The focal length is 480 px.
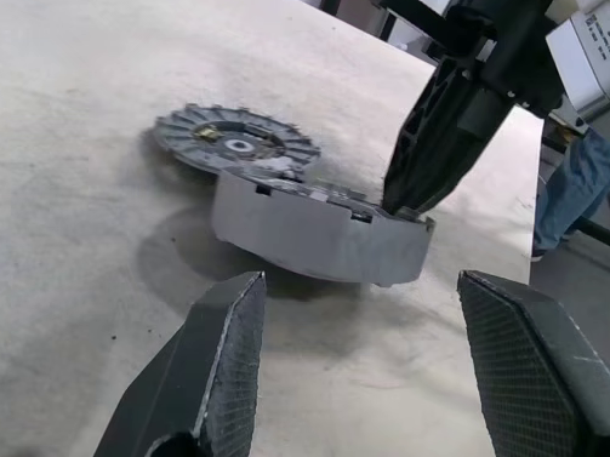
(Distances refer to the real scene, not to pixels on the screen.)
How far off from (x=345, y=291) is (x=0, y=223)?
138 mm

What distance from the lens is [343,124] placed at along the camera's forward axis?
34.9 cm

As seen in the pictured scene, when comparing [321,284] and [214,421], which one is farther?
[321,284]

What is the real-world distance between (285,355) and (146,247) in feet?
0.235

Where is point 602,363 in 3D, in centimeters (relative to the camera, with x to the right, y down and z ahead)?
(4.0, 1.8, 6.3)

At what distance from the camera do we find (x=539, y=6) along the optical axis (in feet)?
0.562

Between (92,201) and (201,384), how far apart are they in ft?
0.542

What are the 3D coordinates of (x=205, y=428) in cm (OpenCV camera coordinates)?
(-1.2, 2.5, 6.0)

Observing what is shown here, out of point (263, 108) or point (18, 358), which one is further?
point (263, 108)

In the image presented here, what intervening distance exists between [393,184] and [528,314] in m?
0.152

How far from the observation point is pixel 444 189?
0.702 ft

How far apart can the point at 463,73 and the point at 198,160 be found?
0.123 m

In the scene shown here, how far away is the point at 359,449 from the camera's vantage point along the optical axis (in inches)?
6.19

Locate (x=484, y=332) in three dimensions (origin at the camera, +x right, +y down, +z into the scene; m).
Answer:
(0.034, 0.020, 0.089)

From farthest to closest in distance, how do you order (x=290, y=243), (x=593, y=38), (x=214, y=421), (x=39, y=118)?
(x=39, y=118) → (x=290, y=243) → (x=593, y=38) → (x=214, y=421)

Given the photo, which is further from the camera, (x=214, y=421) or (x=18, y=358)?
(x=18, y=358)

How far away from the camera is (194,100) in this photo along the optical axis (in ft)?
0.998

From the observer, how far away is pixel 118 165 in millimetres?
231

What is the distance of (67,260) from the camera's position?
7.04 inches

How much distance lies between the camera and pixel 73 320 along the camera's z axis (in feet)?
0.527

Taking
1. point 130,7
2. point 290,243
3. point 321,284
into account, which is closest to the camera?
point 290,243

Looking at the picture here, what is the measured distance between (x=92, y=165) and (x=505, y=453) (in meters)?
0.208

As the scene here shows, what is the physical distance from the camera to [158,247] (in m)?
0.198
